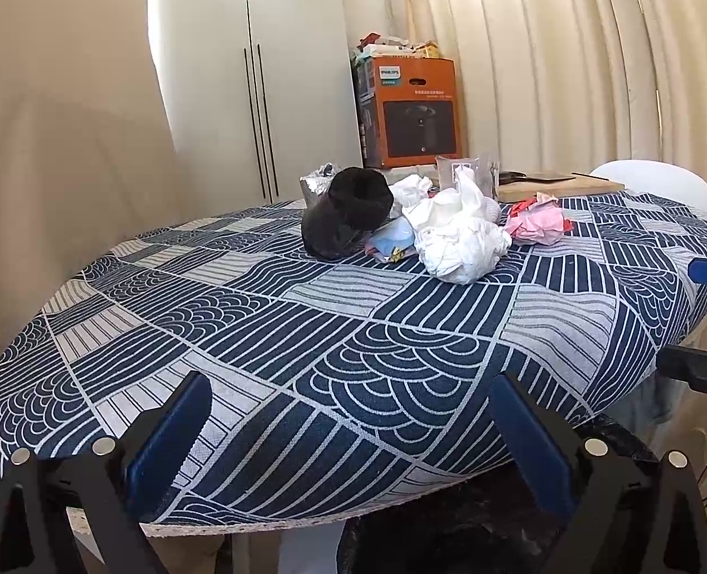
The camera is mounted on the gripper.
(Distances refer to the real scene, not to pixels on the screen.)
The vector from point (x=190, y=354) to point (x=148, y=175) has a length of 0.739 m.
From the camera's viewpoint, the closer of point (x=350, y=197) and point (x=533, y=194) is point (x=350, y=197).
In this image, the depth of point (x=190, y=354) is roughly 0.184 m.
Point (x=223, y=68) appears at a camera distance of 1.338 m.
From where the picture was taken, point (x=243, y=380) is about 0.158 m away.
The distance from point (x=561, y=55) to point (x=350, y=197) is 1.184 m.
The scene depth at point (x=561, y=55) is 0.827 m.
